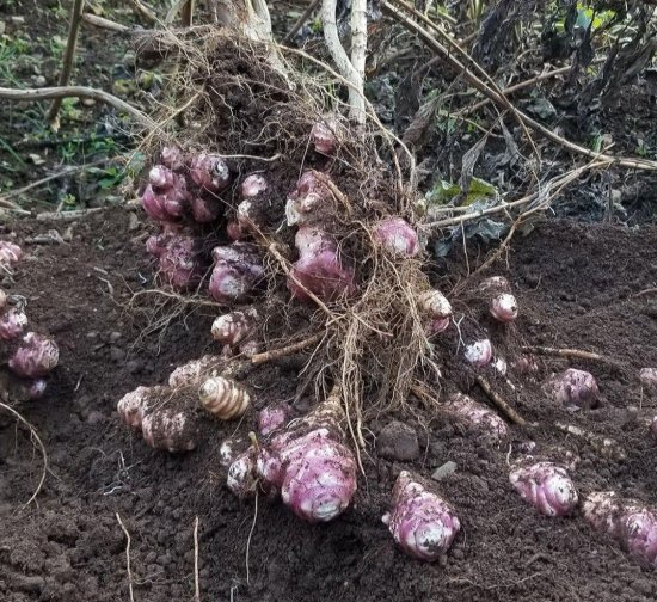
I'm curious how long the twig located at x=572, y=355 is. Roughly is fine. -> 0.11 m
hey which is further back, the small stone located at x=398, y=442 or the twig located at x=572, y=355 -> the twig
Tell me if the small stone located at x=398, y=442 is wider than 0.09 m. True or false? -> false
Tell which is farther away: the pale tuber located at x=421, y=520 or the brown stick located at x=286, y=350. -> the brown stick
